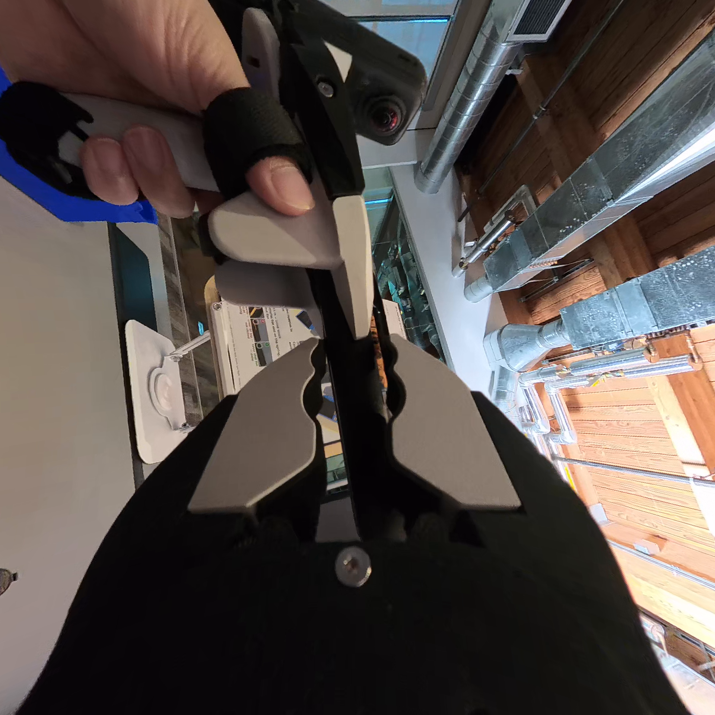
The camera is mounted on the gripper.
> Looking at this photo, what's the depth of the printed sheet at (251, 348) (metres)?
0.488 metres
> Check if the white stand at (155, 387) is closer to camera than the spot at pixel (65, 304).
no
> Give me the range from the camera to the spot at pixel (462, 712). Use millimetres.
37 millimetres
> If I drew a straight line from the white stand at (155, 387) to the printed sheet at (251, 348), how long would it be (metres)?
0.172 metres
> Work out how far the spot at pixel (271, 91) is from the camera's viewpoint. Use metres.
0.124 metres
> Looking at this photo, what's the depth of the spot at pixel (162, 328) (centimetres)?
58.6 centimetres
